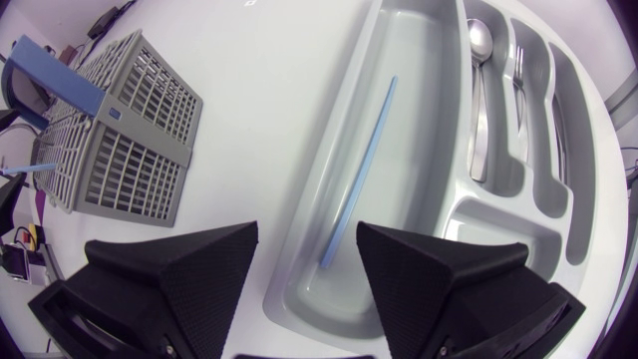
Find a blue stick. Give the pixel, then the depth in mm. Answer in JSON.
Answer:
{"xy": [364, 171], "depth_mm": 173}

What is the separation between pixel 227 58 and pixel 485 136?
0.975 ft

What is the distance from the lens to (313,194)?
134 millimetres

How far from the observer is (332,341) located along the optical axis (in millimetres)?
115

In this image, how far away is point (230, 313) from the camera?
0.249ft

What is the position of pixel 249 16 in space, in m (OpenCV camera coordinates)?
(-0.088, -0.222, 0.269)

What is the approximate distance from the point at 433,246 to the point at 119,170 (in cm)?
19.2

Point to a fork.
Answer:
(518, 90)

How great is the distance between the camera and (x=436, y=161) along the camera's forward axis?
151 millimetres

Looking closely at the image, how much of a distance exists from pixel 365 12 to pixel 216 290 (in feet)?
1.015

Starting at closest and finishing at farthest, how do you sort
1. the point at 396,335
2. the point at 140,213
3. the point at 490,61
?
1. the point at 396,335
2. the point at 140,213
3. the point at 490,61

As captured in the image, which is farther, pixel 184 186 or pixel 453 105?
pixel 184 186

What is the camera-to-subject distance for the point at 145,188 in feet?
0.503

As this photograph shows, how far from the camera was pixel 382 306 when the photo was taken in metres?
0.080

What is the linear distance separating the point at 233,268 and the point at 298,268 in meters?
0.068

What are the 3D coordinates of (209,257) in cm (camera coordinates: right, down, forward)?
(-3.1, 2.8, 6.2)

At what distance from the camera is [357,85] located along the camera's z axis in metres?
0.147

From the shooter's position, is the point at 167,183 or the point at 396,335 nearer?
the point at 396,335

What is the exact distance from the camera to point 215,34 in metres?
0.271

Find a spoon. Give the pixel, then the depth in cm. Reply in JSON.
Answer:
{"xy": [478, 100], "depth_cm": 16.8}
